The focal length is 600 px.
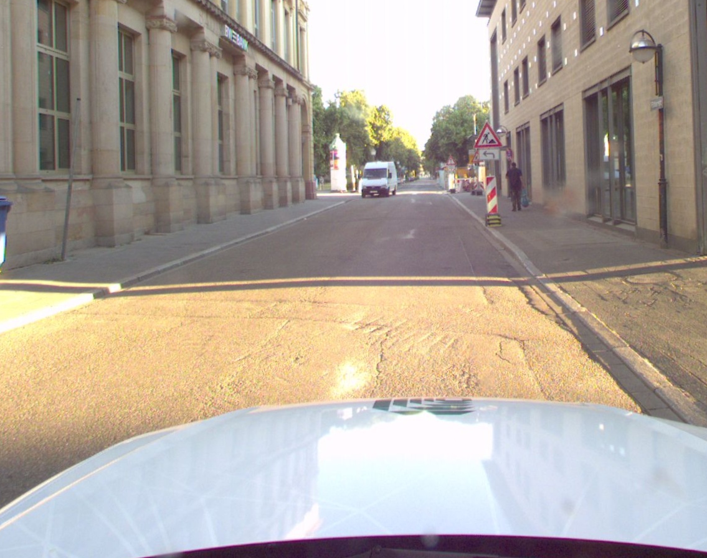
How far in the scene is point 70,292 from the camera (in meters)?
9.20

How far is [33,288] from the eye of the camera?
9.39m

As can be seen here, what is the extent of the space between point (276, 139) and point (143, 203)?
14993 mm

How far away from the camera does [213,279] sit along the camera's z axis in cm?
996

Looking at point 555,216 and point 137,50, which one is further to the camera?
point 555,216

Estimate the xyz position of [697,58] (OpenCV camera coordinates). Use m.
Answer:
(5.24, -3.28, 8.34)

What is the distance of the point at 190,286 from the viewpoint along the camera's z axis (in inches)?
377

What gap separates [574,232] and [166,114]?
11345 mm

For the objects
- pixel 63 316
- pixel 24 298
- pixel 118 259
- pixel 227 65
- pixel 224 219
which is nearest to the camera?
pixel 63 316

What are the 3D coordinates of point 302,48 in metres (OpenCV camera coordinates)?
(-3.21, -13.92, 35.81)

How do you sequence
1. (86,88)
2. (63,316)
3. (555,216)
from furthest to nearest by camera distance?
(555,216)
(86,88)
(63,316)

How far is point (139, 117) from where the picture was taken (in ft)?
54.2

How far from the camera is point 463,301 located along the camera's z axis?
24.4 ft

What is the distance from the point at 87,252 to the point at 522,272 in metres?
8.89

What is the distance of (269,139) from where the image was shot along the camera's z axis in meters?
27.6

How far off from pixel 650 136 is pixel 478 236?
5.36 m

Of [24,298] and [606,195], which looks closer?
[24,298]

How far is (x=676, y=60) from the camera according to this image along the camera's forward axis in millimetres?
8932

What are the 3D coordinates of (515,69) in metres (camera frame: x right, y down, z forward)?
(7.32, -9.30, 25.74)

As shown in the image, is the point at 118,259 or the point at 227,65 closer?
the point at 118,259

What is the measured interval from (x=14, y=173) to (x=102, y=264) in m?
2.16

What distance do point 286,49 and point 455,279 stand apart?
26.7 meters

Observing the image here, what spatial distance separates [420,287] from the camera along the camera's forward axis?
829 cm
